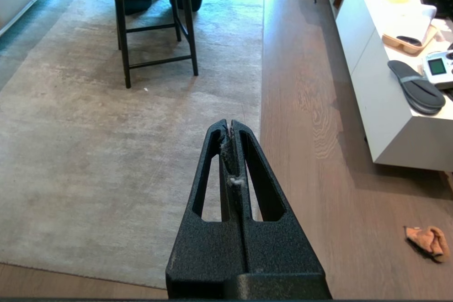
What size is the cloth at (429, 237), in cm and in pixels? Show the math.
Actual size: about 10.5 cm
Edges: (420, 249), (438, 228)
Size in pixels = sqrt((438 - 420)^2 + (249 - 228)^2) = 28 px
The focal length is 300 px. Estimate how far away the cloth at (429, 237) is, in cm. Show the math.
Depth = focal length * actual size / size in pixels = 300 * 10.5 / 28 = 112.5 cm
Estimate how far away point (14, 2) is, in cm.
180.5
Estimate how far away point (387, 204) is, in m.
1.257
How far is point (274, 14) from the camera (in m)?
2.204
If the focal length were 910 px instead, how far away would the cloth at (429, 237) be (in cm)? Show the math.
Depth = focal length * actual size / size in pixels = 910 * 10.5 / 28 = 341.2 cm
